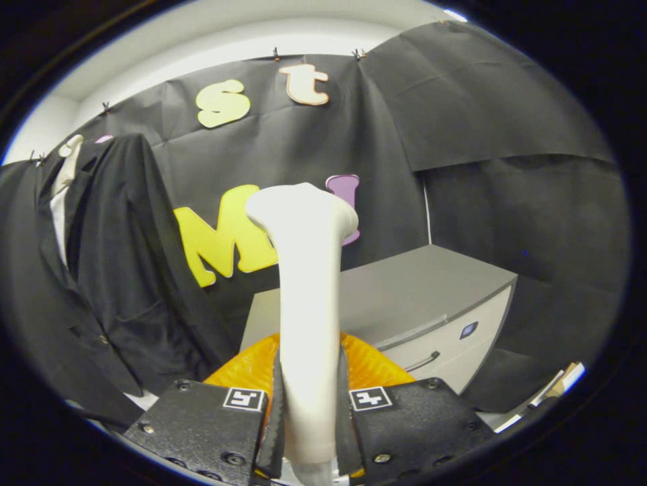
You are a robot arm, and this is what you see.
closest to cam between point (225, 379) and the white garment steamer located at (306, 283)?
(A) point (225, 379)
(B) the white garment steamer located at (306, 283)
(A)
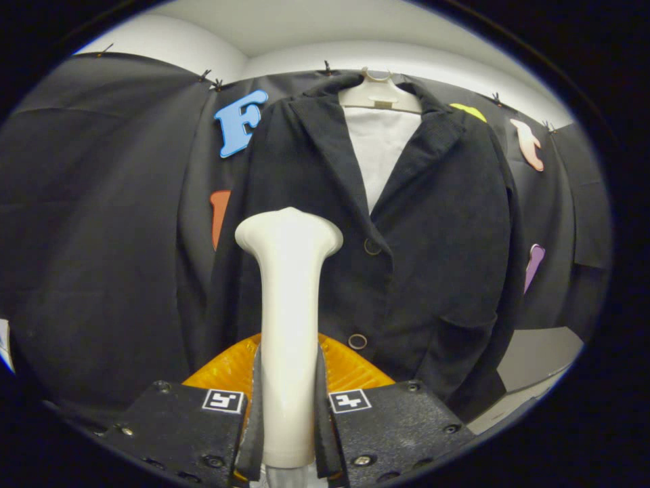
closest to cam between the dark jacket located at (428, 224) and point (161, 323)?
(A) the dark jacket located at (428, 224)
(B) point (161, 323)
(A)
